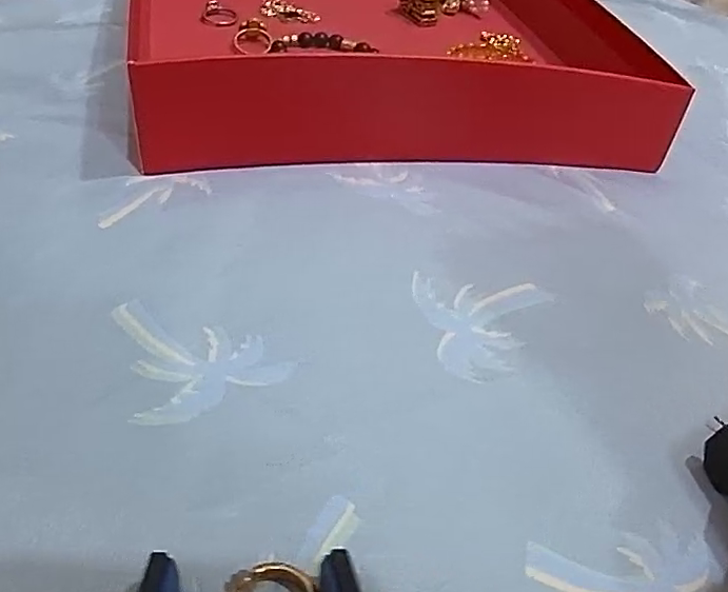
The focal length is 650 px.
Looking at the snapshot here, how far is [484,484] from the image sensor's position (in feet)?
0.485

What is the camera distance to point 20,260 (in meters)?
0.190

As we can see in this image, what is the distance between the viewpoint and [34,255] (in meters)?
0.193

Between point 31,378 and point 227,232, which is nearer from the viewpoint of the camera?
point 31,378

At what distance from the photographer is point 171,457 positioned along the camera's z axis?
0.141 m

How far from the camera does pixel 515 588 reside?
12.7cm

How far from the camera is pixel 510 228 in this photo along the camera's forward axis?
23.5 cm

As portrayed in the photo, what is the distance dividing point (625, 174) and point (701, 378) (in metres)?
0.129

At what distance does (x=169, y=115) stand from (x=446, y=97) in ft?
0.340

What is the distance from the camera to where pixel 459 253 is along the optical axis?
217 millimetres

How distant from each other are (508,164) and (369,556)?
0.191 meters

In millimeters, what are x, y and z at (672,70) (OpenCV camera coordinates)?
(150, -111, 272)

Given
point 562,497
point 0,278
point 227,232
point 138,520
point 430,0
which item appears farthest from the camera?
point 430,0

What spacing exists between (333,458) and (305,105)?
138mm

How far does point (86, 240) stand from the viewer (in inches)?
7.92

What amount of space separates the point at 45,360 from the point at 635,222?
0.227 metres

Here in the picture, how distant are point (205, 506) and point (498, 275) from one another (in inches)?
4.84

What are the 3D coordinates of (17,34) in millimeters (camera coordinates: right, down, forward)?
(-203, -172, 338)

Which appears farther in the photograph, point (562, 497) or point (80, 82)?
point (80, 82)

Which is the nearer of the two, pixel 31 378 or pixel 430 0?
pixel 31 378

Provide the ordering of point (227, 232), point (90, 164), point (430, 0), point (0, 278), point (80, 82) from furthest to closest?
1. point (430, 0)
2. point (80, 82)
3. point (90, 164)
4. point (227, 232)
5. point (0, 278)

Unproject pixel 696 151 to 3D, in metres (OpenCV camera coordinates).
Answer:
(0.188, -0.086, 0.324)

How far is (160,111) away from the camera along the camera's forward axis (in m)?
0.219
